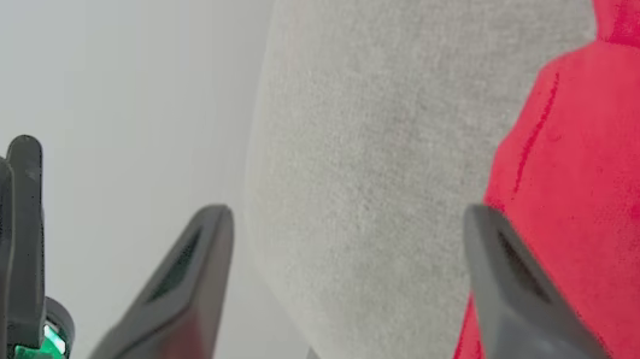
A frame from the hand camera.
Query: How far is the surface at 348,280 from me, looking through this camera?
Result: Roughly 30.4 cm
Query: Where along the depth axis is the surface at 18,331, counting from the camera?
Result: Roughly 23.7 cm
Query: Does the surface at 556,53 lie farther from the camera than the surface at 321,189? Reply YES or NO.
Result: NO
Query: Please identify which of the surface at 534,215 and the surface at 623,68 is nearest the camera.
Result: The surface at 623,68
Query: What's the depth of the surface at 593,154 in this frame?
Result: Roughly 17.1 cm
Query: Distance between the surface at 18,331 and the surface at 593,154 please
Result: Roughly 22.4 cm
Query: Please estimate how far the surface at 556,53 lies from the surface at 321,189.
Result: Roughly 17.8 cm
